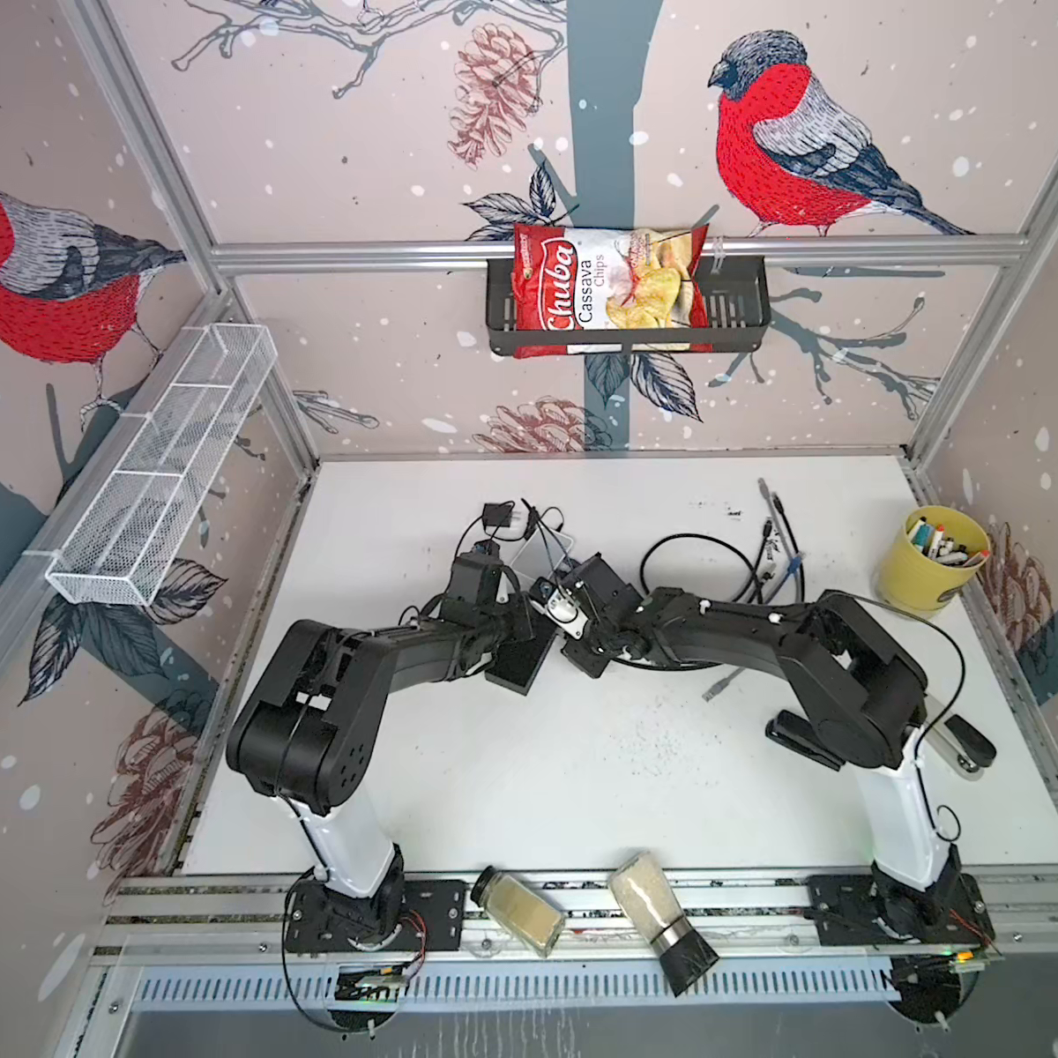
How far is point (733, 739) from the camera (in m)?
0.88
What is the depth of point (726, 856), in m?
0.80
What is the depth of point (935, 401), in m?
1.21
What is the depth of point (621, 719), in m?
0.91
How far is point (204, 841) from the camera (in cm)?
80.6
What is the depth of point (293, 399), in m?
1.19
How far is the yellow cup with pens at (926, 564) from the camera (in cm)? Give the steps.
Actual size ≈ 17.8 cm
Edges: (889, 611), (964, 516)
Size in the image = sqrt((964 - 889)^2 + (611 - 516)^2) = 121 px
Focal length ≈ 640 px
Distance = focal length * actual size / size in the image = 640 * 17.8 / 121 = 94.1 cm
